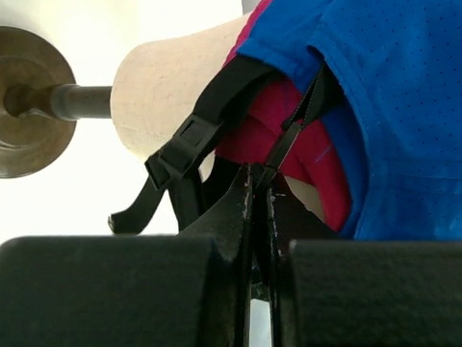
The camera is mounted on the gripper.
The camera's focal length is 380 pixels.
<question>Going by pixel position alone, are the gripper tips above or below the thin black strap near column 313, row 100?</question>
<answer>below</answer>
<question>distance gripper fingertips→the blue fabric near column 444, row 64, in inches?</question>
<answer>3.1 inches</answer>
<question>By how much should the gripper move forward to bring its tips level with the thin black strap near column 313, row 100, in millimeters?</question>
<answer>7 millimeters</answer>
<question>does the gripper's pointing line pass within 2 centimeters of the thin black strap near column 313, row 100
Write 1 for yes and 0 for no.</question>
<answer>0</answer>
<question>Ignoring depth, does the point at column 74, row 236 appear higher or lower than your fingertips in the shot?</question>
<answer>lower</answer>
